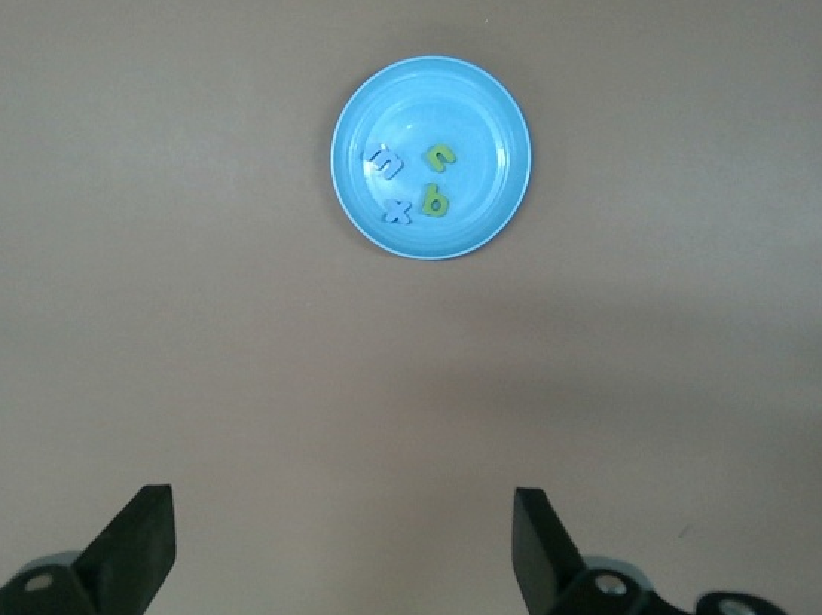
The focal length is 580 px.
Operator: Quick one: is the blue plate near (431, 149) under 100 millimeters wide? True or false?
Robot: false
